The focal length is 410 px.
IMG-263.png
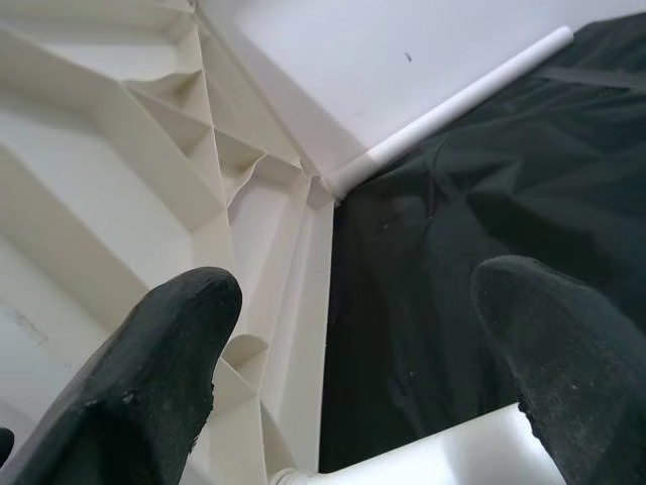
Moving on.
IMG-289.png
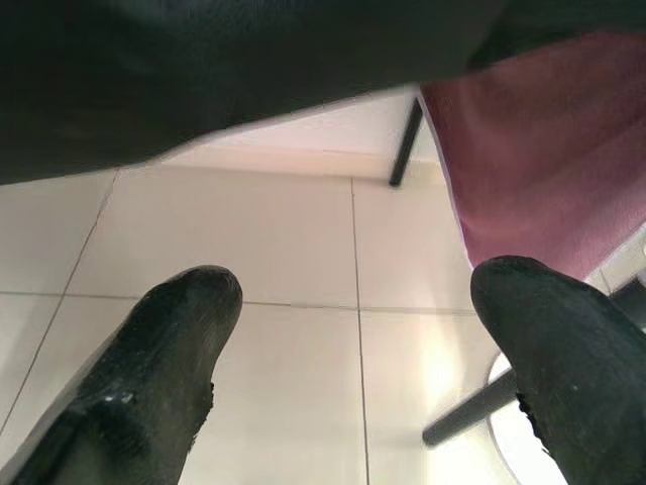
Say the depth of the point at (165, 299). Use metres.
0.076m
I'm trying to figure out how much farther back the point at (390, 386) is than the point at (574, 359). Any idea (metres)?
0.674m
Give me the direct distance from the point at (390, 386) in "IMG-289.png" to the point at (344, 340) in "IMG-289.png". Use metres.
0.117m
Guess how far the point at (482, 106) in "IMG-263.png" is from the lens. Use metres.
0.590m
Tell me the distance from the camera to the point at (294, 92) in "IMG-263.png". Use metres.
0.610m
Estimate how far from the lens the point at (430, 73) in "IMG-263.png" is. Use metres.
0.590m
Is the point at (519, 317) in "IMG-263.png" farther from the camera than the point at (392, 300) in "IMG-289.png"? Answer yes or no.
no
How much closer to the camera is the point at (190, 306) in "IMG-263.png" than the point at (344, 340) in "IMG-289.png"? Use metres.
0.706m
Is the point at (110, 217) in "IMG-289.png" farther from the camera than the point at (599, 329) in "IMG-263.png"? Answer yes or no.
yes
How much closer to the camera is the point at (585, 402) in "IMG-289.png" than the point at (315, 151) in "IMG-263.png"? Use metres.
0.576m
